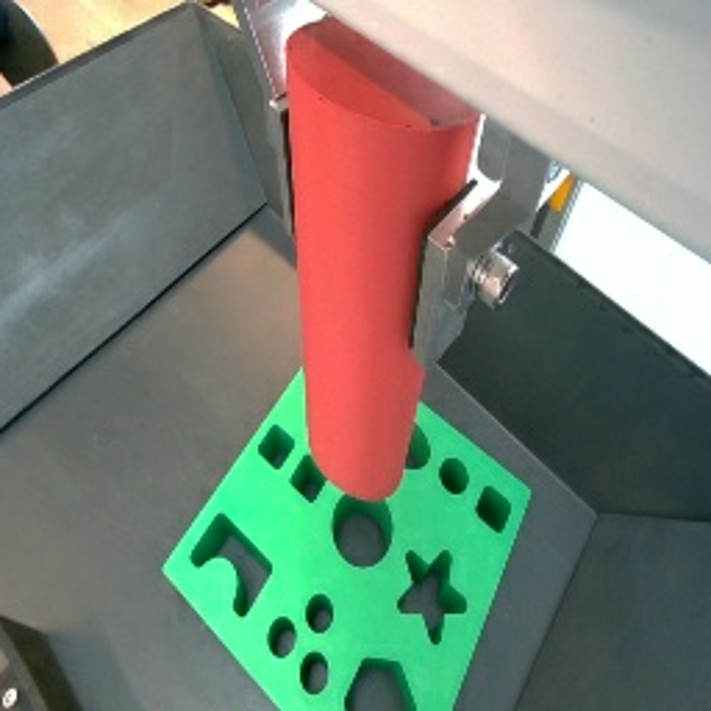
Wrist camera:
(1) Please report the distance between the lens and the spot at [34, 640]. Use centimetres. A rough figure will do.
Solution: 35
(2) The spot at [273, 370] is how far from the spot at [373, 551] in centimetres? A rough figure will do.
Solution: 19
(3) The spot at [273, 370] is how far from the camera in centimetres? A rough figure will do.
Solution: 49
